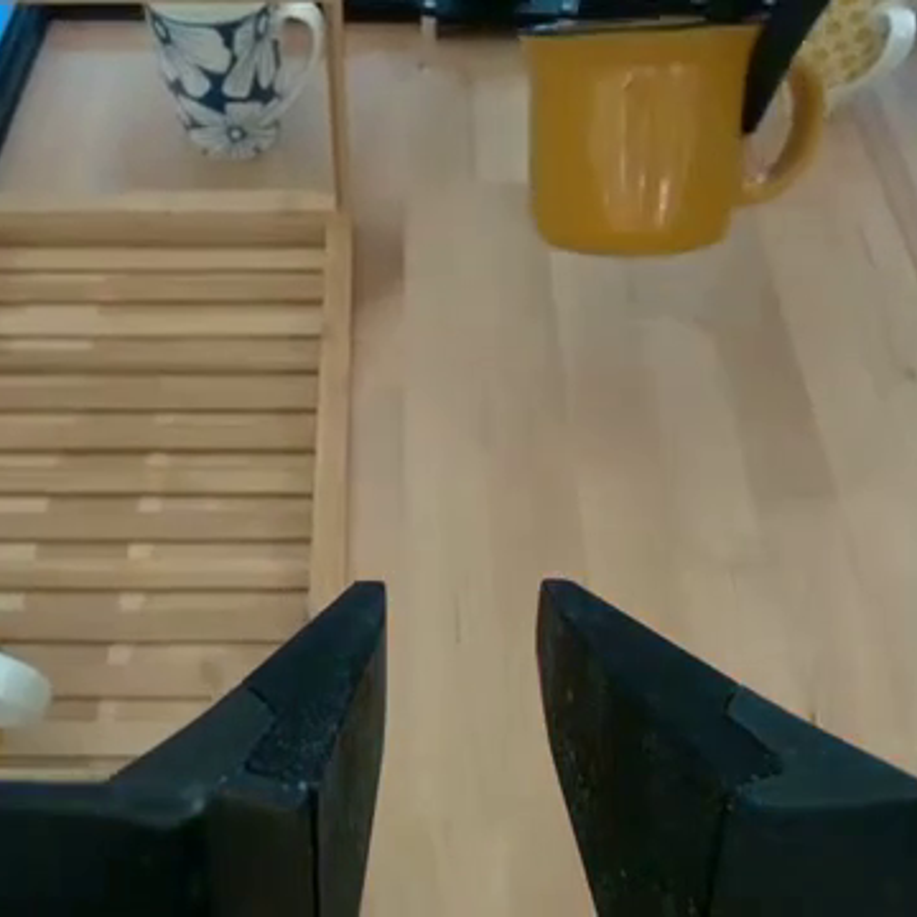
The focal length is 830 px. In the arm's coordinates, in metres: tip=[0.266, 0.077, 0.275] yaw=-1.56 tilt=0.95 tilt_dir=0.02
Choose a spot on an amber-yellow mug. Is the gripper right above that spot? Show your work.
Amber-yellow mug: at (643, 187)
Spot straight below the gripper: (421, 898)
Gap right in the image ≈ 0.100 m
Gap up in the image ≈ 0.255 m
Image right, in the arm's axes = (cos(yaw), sin(yaw)) = (cos(-1.56), sin(-1.56)) = (0.011, -1.000)
Image up, in the arm's axes = (-sin(yaw), cos(yaw)) = (1.000, 0.011)
Move = gap right * image right + gap up * image up = 0.100 * (0.011, -1.000) + 0.255 * (1.000, 0.011) = (0.256, -0.097) m
Goal = tip + move = (0.266, 0.077) + (0.256, -0.097) = (0.522, -0.020) m
Distance to move = sqrt(0.256^2 + (-0.097)^2) = 0.274 m
Lined up (within 0.02 m)? 0.274 >= 0.02, so no
